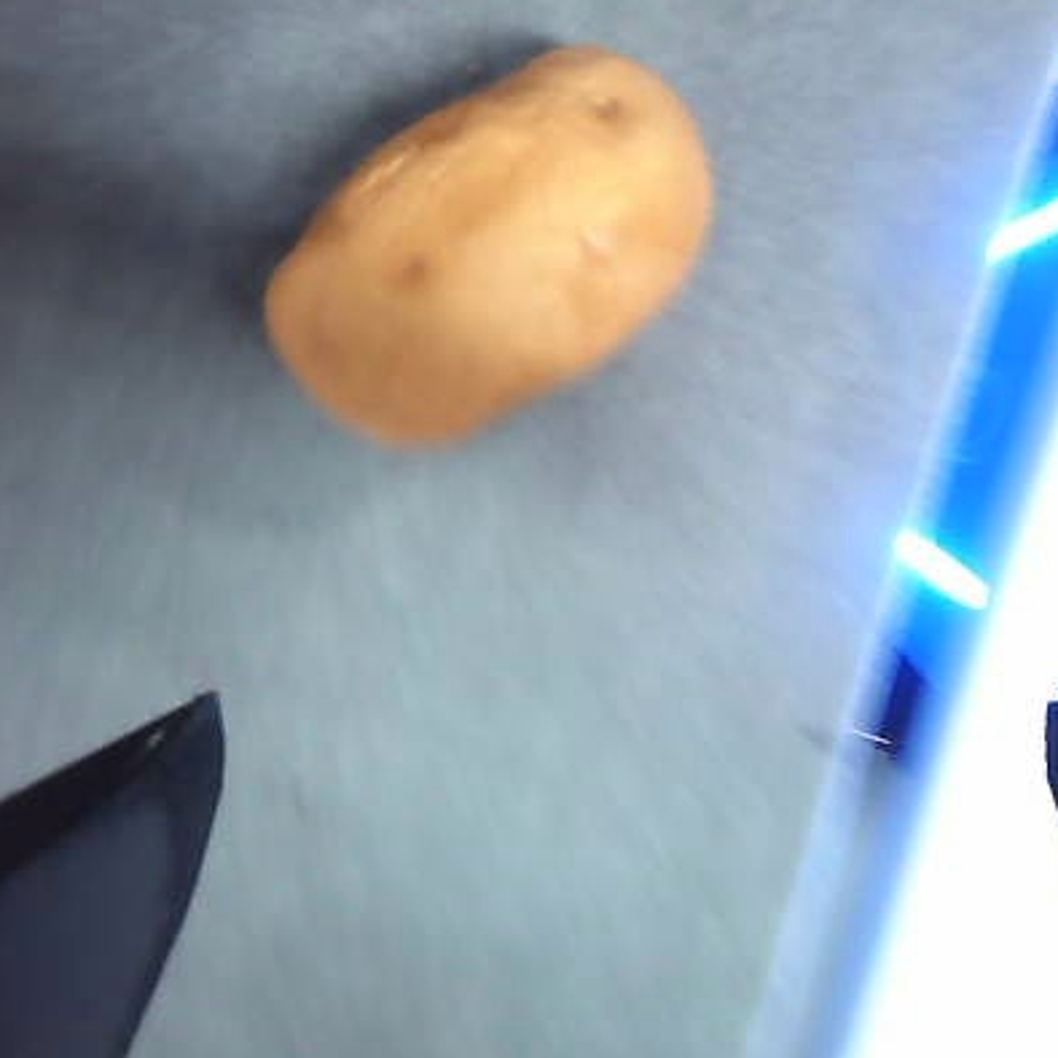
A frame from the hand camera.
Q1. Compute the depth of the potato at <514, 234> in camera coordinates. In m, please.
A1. Roughly 0.23 metres.

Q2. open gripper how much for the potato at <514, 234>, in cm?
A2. Roughly 6 centimetres.

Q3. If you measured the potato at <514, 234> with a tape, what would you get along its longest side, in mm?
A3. Roughly 94 millimetres.

